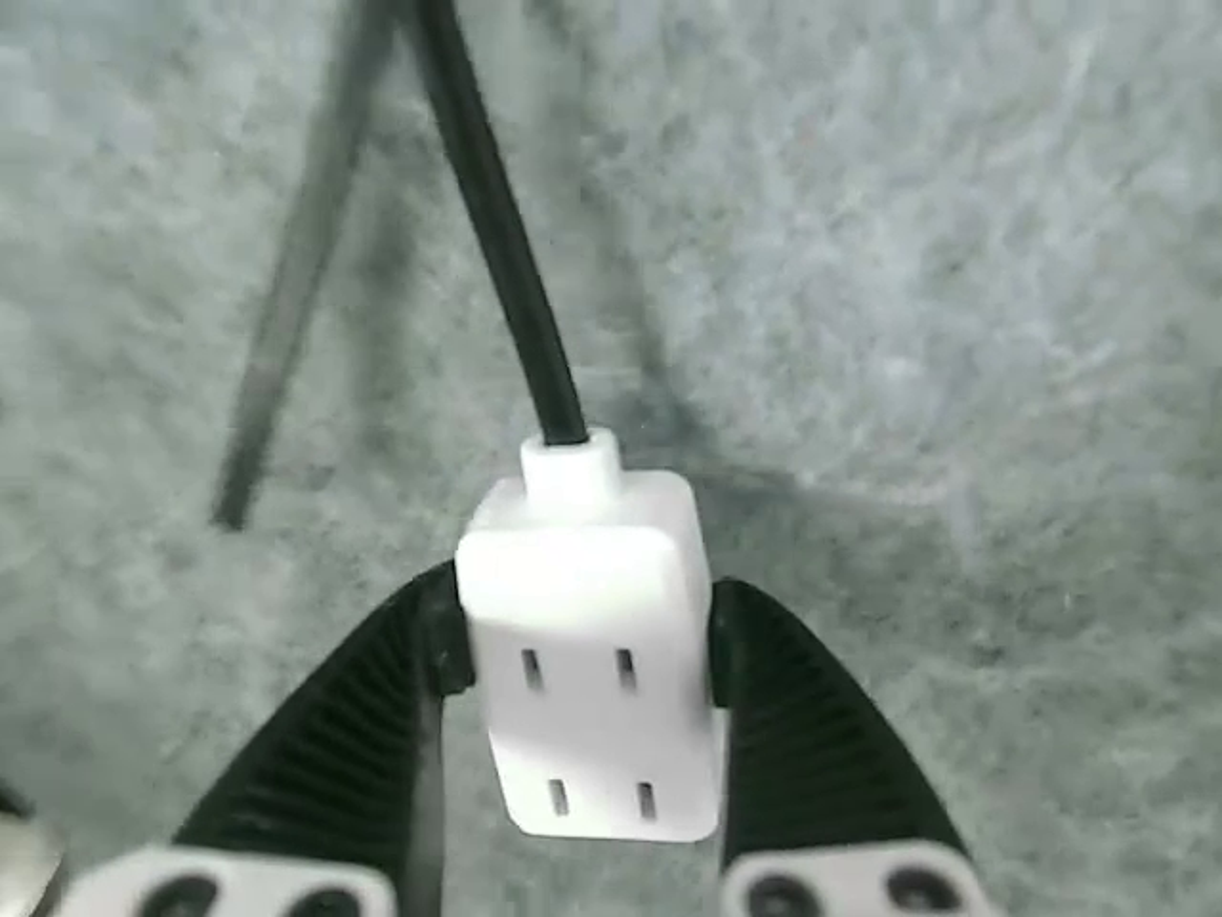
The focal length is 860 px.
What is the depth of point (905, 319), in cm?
11.8
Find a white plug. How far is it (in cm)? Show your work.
Pixel: (579, 558)
Edge pixels: (474, 650), (705, 630)
Span in the image = √((705 − 474)² + (650 − 630)²) = 232 px
Real span ≈ 3.1 cm
Depth = focal length × real span ÷ span in the image = 860 × 3.1 ÷ 232 = 11.5 cm
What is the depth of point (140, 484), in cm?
14.7
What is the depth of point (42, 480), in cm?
15.0
